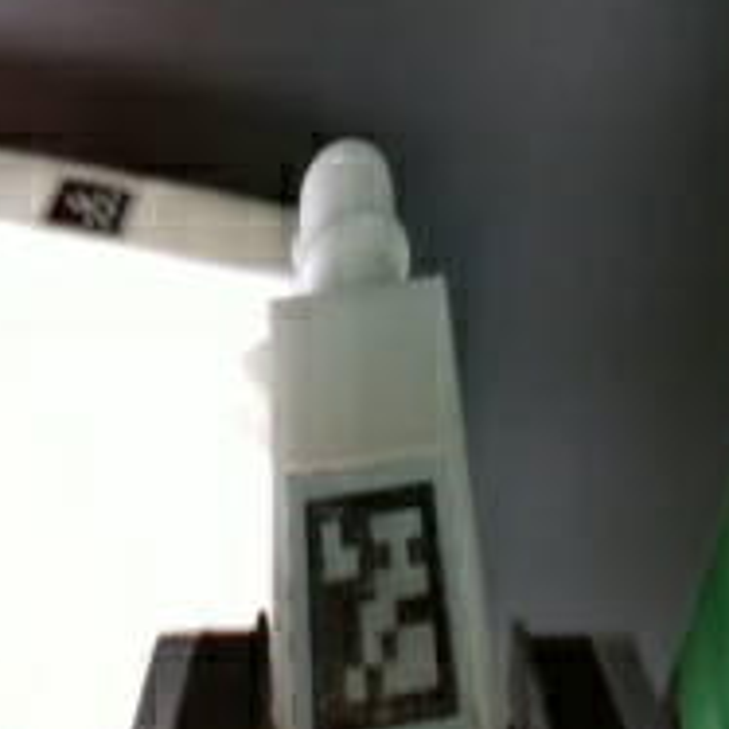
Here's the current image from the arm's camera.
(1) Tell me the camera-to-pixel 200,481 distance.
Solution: 23.0 cm.
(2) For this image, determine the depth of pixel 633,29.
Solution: 20.2 cm.
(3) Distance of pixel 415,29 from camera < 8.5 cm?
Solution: No.
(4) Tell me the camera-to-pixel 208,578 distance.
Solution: 24.3 cm.
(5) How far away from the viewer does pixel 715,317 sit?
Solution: 23.6 cm.
